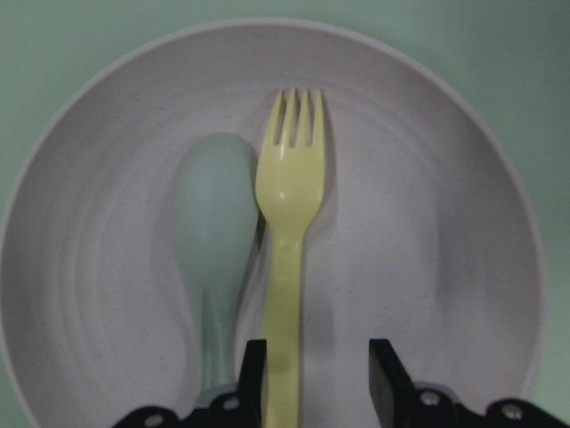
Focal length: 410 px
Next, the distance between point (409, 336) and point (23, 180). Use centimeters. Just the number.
16.2
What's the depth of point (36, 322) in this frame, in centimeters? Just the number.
16.5
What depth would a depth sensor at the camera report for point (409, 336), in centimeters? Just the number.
17.2
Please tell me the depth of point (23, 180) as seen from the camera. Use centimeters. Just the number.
15.3
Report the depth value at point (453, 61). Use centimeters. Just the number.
16.9
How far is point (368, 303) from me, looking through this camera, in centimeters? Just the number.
17.2
